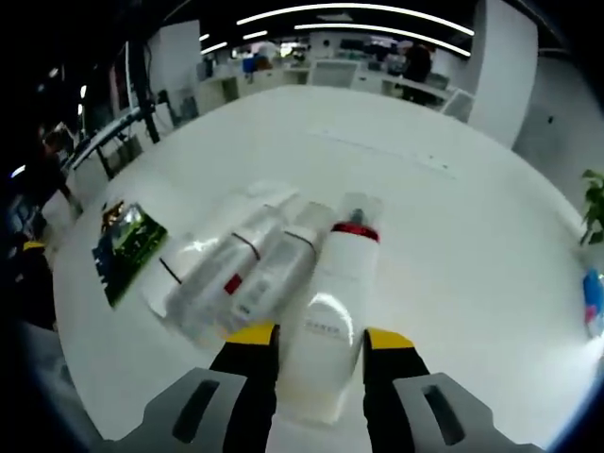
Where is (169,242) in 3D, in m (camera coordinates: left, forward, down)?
(0.160, 0.182, 0.007)

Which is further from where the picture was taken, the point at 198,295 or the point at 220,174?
the point at 220,174

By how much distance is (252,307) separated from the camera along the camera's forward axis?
0.113 meters

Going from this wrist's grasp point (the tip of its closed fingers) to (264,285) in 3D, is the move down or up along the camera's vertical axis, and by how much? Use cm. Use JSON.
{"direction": "up", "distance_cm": 2.3}

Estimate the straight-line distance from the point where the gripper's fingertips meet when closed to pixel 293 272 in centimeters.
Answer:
3.9

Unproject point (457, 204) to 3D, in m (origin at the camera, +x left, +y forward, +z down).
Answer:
(-0.197, 0.220, -0.043)

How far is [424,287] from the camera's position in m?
0.151

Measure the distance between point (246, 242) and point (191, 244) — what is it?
53 mm

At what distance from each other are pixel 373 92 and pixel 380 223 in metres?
2.163

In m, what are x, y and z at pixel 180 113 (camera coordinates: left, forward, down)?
(2.500, 2.634, -2.305)

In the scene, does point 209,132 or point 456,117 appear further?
point 456,117

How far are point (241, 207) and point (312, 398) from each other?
0.558 ft

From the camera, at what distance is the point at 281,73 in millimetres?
1799

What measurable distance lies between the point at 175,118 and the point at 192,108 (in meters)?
0.450

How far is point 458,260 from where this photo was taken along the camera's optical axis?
0.165 meters

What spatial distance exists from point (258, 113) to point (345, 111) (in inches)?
9.16

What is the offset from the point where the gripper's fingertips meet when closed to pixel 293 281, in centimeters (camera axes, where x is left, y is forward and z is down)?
(2.4, 0.2, -2.5)

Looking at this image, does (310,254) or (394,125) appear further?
(394,125)

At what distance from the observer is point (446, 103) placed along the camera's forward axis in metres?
1.019

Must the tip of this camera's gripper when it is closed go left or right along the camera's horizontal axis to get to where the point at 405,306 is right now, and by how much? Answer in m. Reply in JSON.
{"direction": "right", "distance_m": 0.063}

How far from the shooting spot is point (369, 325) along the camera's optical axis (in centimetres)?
13.4

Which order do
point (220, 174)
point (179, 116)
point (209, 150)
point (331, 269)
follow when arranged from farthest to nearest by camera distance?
point (179, 116)
point (209, 150)
point (220, 174)
point (331, 269)

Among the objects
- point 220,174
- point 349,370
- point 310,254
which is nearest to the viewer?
point 349,370

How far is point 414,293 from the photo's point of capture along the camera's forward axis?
14.8 centimetres

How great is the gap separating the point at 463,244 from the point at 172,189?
40.0 cm

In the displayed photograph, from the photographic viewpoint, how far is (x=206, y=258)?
0.141 meters

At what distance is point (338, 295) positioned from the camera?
0.104m
